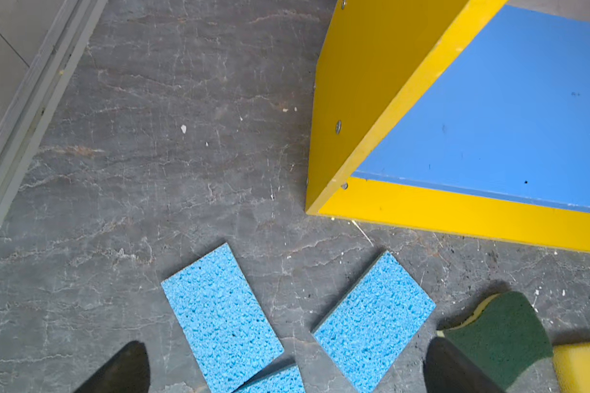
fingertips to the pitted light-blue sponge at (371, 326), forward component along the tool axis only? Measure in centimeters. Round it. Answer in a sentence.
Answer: Along the tool axis, the pitted light-blue sponge at (371, 326) sits beyond the tool tip by 18 cm.
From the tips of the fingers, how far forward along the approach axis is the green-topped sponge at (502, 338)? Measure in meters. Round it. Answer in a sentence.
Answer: Moving straight along its axis, the tool tip reaches the level of the green-topped sponge at (502, 338) after 0.17 m.
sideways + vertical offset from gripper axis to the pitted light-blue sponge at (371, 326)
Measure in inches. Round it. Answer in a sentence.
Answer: In the end effector's frame, pointing the fingers straight at the pitted light-blue sponge at (371, 326) calls for a shift of 3 in to the right and 8 in down.
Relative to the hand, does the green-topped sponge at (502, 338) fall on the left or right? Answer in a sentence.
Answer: For alignment with the green-topped sponge at (502, 338), the direction of travel is right.
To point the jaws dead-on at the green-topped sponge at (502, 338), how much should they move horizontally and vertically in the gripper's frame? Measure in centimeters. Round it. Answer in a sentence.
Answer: The in-plane displacement from the gripper axis to the green-topped sponge at (502, 338) amounts to 23 cm to the right and 21 cm down.
